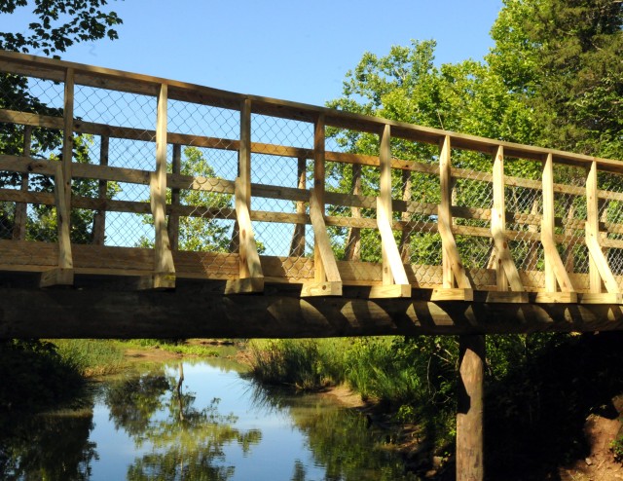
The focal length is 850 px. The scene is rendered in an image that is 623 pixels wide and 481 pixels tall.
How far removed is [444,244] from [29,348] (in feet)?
26.6

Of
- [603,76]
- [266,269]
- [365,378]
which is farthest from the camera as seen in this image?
[603,76]

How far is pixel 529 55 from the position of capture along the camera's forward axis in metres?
35.2

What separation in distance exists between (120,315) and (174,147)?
5.98 feet

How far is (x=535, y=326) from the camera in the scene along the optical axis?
11578 mm

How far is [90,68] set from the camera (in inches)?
306

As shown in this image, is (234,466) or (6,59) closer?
(6,59)

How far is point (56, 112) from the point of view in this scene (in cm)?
1605

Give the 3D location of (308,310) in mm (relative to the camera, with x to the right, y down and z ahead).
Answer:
(-36, 739, 9047)

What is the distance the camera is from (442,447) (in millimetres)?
15289

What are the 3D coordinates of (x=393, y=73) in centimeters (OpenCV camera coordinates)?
(498, -1011, 5162)

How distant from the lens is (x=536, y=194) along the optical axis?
11859mm

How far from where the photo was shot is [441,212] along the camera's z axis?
10.2 meters

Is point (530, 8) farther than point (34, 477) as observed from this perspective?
Yes

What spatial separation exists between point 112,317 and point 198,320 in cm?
86

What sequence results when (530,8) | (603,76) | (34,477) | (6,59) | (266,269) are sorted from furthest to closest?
(530,8) → (603,76) → (34,477) → (266,269) → (6,59)

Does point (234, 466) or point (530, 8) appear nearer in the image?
point (234, 466)

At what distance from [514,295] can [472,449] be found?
2183 mm

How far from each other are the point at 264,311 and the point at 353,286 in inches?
58.6

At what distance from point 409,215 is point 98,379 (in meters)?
20.1

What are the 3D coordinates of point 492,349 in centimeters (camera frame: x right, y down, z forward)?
(350, 210, 1652)

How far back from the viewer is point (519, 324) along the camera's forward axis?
1131 cm

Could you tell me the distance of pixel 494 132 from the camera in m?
32.6
